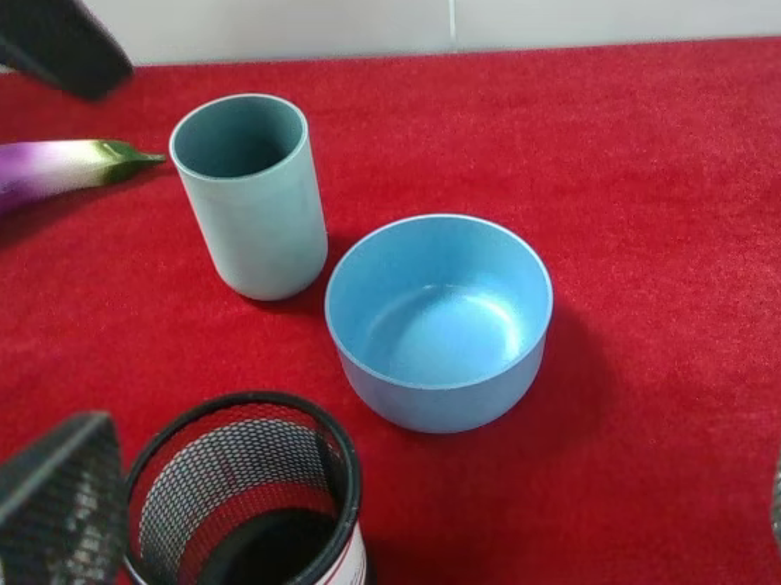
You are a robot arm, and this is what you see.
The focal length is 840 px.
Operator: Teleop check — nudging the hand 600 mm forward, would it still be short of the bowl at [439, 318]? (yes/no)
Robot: No.
